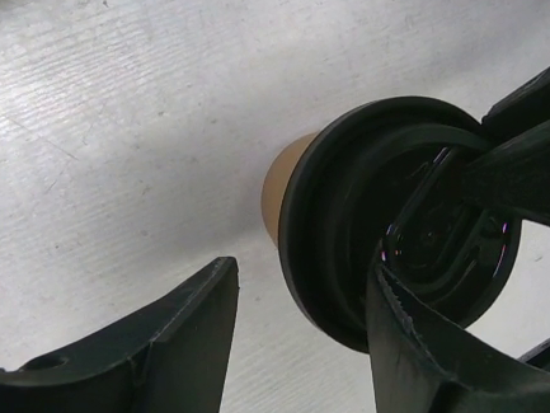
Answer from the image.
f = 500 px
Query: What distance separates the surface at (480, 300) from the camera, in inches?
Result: 6.4 inches.
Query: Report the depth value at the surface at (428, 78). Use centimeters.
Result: 25.9 centimeters.
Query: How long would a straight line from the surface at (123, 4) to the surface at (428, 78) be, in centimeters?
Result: 15.2 centimeters.
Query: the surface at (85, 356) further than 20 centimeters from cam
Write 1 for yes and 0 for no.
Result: 0
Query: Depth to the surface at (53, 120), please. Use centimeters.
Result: 21.7 centimeters.
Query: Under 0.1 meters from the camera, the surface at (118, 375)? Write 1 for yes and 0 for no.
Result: 1
